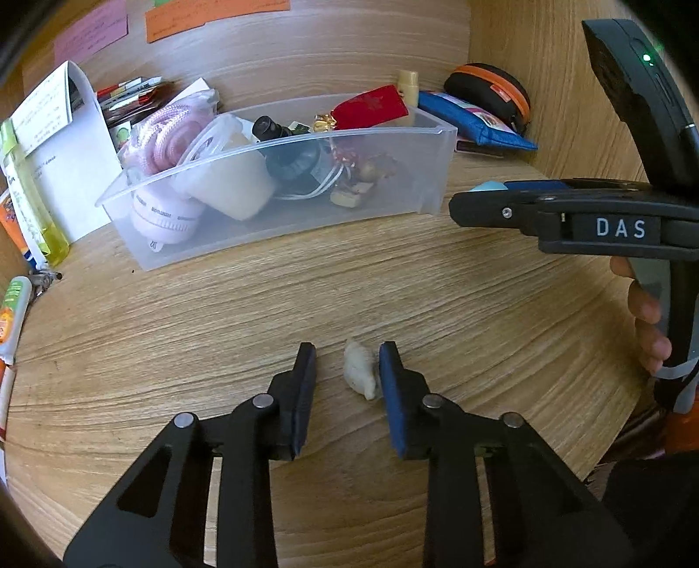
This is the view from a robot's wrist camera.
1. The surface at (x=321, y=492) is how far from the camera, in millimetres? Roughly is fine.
Approximately 85mm
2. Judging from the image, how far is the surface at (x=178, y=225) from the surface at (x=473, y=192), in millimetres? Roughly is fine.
Approximately 181mm
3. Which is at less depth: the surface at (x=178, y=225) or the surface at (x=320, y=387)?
The surface at (x=320, y=387)
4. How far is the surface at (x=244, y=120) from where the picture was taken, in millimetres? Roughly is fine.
Approximately 224mm
